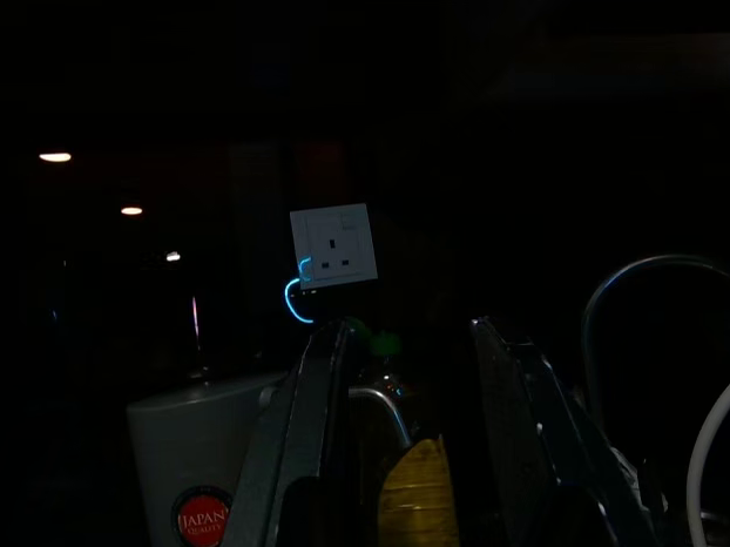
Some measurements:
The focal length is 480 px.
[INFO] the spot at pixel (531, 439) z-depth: 7cm
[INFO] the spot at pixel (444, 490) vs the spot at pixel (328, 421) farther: the spot at pixel (444, 490)
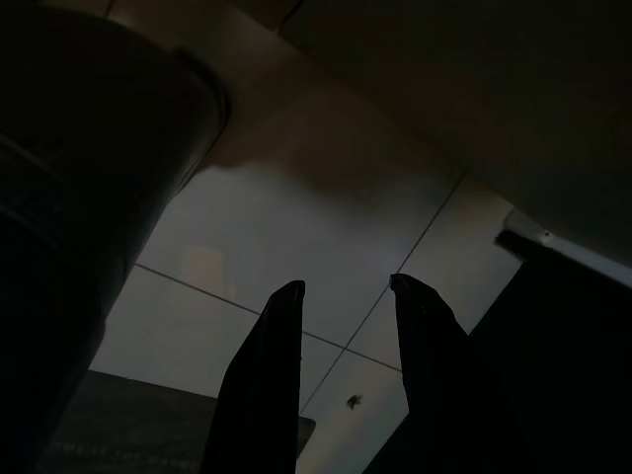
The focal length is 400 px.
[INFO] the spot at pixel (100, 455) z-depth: 76cm
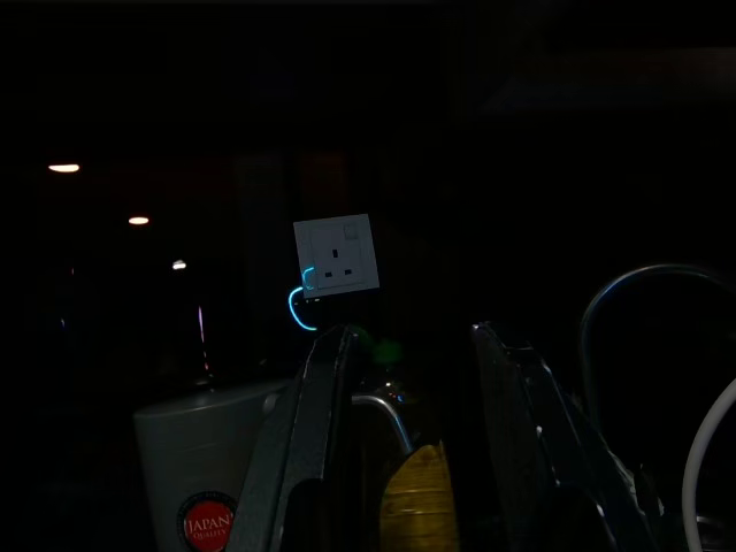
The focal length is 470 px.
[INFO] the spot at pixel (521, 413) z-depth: 8cm
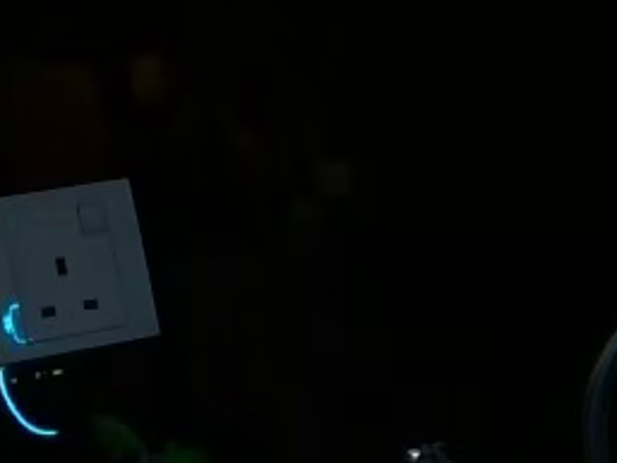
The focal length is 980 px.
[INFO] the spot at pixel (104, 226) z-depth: 50cm
